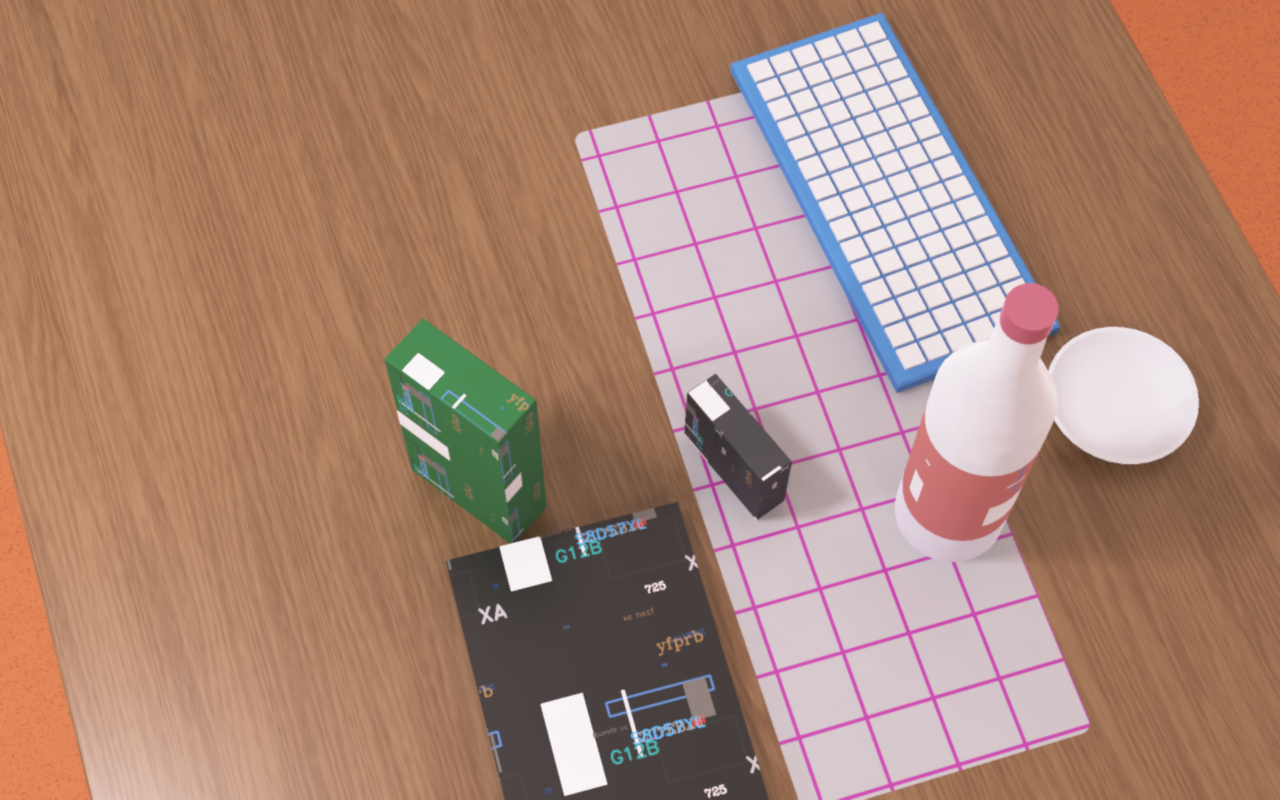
Out of the box seen at (468, 430) and the keyboard seen at (885, 193), which one is the farther away?
=> keyboard
Out of the spot at pixel (681, 506) and the bottle seen at (980, 433), which one is the farther away?
=> spot at pixel (681, 506)
Out of the spot at pixel (1001, 769) and the spot at pixel (852, 125), which one is the farther away?
=> spot at pixel (852, 125)
Out of the bowl seen at (1123, 395) and the spot at pixel (1266, 87), which one is the farther away?
=> spot at pixel (1266, 87)
distance from camera to the spot at pixel (1270, 589) in centimetres? Digits only.
=> 132
Given 59 cm, is the spot at pixel (1166, 435) nearer the camera than that? Yes or no?
=> No
How far from the camera would you say the spot at pixel (528, 590) is in centimetres? Digits only.
=> 130
How far is the spot at pixel (1001, 769) to the box seen at (468, 430) in centimetres? Digits only.
=> 42
